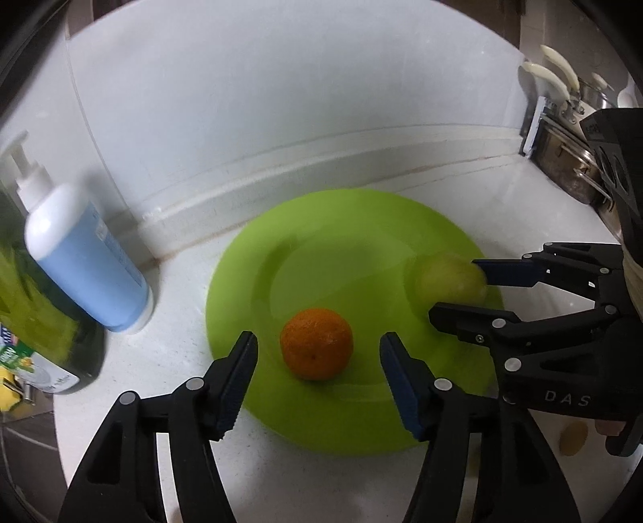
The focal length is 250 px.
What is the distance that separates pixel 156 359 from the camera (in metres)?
0.155

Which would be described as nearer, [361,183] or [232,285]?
[232,285]

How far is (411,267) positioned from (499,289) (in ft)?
0.253

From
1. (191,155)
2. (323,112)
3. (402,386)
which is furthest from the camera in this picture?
(323,112)

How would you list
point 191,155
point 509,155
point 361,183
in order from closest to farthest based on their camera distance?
point 191,155
point 361,183
point 509,155

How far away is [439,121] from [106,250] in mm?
398

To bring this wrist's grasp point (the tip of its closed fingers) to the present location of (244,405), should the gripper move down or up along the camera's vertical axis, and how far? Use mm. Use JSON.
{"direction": "down", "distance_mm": 39}

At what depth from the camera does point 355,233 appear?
21.7 cm

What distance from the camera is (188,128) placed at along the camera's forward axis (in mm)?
160

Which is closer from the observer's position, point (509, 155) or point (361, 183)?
point (361, 183)

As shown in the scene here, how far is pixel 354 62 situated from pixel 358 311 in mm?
230

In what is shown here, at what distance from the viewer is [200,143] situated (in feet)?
0.576

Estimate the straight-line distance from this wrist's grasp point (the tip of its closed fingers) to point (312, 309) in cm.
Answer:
1.6

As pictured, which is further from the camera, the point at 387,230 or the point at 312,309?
the point at 387,230

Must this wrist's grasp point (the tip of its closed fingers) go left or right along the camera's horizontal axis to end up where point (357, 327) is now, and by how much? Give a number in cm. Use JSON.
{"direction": "right", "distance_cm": 2.7}

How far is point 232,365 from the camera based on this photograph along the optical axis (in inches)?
3.39

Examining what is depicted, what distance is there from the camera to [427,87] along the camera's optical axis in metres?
0.218

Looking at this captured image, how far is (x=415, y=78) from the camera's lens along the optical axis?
204 millimetres

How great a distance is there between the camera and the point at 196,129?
0.540 feet

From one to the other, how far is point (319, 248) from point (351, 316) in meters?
0.067

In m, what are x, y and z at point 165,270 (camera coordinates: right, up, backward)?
(-0.152, 0.003, -0.211)

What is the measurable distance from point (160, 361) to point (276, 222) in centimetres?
15.3

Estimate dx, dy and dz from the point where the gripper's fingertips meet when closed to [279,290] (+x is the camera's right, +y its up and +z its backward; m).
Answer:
(-0.029, 0.022, -0.054)

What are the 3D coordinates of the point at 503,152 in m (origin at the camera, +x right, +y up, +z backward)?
(0.384, 0.250, -0.358)

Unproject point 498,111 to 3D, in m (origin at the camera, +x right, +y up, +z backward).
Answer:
(0.332, 0.300, -0.289)

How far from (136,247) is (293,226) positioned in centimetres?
16.1

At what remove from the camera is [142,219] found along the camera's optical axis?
0.190 metres
